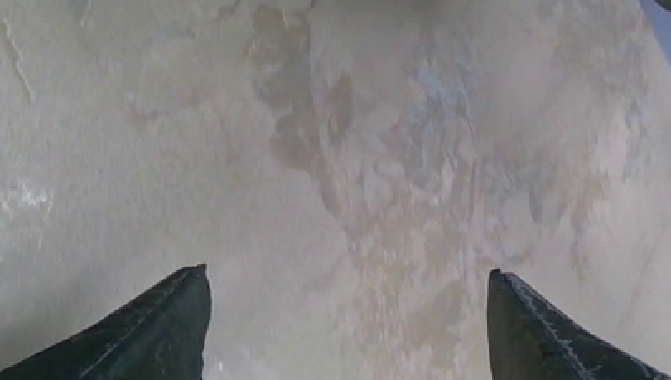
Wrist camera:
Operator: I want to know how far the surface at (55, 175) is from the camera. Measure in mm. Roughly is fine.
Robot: It's 188 millimetres away.
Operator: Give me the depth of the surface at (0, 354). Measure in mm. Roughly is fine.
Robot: Maybe 172 millimetres.
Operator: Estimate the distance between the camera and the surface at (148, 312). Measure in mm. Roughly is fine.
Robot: The camera is 118 millimetres from the surface at (148, 312).
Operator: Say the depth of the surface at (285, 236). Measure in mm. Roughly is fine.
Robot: 231 millimetres, roughly.
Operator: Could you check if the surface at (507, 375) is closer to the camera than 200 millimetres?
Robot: yes
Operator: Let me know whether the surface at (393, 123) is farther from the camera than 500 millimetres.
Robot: no
